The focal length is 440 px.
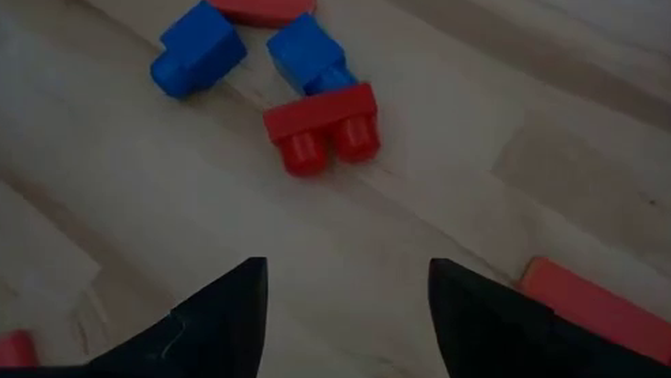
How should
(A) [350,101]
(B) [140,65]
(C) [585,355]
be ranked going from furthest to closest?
(B) [140,65]
(A) [350,101]
(C) [585,355]

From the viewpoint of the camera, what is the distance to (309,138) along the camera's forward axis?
252mm

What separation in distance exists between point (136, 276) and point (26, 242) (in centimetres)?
8.4

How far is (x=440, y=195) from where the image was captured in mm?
268

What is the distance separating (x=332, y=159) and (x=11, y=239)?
0.22 m

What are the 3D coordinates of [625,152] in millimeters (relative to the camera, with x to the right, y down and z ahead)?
(168, -21, 266)

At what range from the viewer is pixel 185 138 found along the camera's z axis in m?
0.29

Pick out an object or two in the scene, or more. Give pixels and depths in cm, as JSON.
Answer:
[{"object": "blue brick", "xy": [309, 50], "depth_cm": 26.1}, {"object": "two-stud red brick", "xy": [323, 127], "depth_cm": 25.2}, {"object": "flat red bar", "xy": [259, 3], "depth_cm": 29.2}]

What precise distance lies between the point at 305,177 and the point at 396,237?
6.7 cm

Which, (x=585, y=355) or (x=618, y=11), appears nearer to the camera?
(x=585, y=355)

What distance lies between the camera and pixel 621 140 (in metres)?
0.27

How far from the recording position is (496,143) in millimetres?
273

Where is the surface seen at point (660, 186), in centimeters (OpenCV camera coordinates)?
(18.4, -0.1, 26.0)

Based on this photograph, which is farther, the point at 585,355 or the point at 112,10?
the point at 112,10

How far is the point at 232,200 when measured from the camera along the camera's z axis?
277 mm

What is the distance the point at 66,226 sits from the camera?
0.924ft

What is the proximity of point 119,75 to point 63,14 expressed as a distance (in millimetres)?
74

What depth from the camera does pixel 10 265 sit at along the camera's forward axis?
279mm
